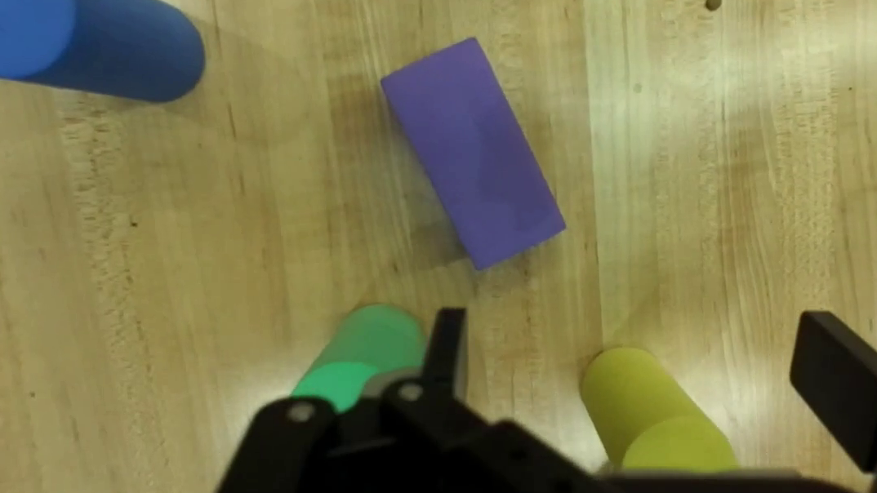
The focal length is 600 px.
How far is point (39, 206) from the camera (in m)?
0.248
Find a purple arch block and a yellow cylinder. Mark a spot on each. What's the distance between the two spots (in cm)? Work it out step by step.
Purple arch block: pixel (473, 154), depth: about 21.3 cm
Yellow cylinder: pixel (643, 406), depth: about 20.8 cm
Gap in the image plane: about 10.7 cm
Depth gap = 21.3 - 20.8 = 0.5 cm
Total distance = sqrt(gap in the image plane^2 + depth gap^2) = sqrt(10.7^2 + 0.5^2) = 10.7 cm
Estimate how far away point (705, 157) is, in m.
0.258
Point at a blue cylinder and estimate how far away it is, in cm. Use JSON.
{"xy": [130, 42], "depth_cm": 19.2}
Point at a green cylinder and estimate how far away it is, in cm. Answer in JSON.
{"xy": [375, 341], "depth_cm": 20.8}
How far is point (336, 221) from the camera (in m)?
0.254
